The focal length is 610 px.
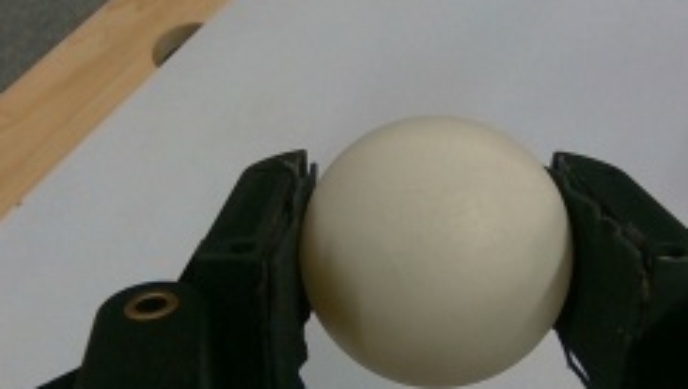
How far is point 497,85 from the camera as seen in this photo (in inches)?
14.43

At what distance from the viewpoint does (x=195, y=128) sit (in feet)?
1.204

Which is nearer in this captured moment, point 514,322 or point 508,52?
point 514,322

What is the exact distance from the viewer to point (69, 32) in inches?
53.58

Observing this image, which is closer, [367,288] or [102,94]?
[367,288]

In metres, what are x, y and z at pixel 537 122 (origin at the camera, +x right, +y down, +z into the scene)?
(0.113, -0.042, 0.351)

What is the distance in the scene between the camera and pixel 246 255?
76 millimetres

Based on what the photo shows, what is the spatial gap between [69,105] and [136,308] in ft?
1.246

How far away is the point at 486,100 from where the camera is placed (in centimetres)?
36.2

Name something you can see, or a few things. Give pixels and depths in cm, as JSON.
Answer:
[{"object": "pale ball", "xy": [432, 252], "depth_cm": 8.0}]

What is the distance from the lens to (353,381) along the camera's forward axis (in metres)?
0.283

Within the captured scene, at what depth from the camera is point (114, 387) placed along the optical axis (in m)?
0.060

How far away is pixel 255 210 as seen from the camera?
0.088 m

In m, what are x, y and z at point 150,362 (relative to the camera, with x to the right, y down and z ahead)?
(-0.020, 0.017, 0.064)

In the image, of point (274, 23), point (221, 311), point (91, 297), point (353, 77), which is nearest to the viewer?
point (221, 311)

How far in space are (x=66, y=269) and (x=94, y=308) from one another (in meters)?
0.030

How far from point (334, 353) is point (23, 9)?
1415 millimetres

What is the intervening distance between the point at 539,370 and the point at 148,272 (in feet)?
0.653
